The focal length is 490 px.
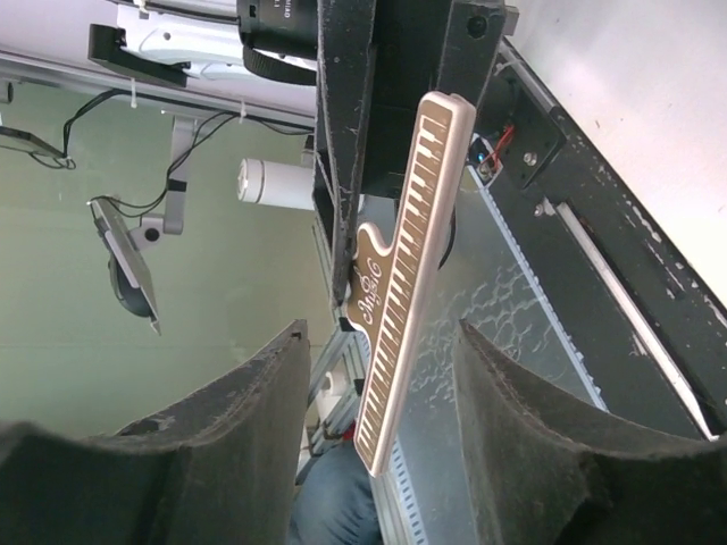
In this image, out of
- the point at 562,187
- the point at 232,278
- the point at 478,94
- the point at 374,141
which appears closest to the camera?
the point at 478,94

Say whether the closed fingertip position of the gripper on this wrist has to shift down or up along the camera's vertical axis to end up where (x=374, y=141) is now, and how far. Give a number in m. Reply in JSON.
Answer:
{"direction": "up", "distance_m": 0.076}

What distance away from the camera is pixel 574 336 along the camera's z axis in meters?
0.433

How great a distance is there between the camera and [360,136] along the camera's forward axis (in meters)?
0.190

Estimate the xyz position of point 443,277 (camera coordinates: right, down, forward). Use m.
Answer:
(0.103, 0.007, 0.628)

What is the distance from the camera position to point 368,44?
0.183 m

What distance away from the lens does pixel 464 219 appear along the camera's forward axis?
0.596m

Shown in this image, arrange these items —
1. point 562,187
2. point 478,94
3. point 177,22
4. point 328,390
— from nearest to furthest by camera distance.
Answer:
point 478,94
point 177,22
point 562,187
point 328,390

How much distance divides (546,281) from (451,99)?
0.375 meters

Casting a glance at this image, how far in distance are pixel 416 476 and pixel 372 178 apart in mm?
533

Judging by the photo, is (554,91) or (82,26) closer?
(554,91)

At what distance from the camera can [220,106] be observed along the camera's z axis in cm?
77.3

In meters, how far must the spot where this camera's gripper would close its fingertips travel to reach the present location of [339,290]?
0.046

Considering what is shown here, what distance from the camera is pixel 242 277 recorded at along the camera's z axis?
1.053 m

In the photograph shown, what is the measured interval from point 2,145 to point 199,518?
857 mm

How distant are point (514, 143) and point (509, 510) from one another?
1.619ft

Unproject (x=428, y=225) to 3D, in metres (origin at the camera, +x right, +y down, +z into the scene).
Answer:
(0.019, -0.014, 0.143)

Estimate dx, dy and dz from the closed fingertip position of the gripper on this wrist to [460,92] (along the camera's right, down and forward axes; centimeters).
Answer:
(3.2, -8.7, 3.8)

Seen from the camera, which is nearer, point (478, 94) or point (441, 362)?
point (478, 94)

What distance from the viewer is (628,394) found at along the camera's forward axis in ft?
1.246

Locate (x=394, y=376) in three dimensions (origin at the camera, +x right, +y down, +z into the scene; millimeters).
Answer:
(11, 36, 169)

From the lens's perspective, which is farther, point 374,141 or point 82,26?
point 82,26

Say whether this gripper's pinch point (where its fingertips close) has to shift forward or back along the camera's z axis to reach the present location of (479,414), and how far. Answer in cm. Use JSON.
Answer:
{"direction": "back", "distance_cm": 4.9}

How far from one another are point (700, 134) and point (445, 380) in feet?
1.256

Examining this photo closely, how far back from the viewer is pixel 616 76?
414 millimetres

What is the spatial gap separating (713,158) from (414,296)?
31.1 cm

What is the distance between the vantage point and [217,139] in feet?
2.702
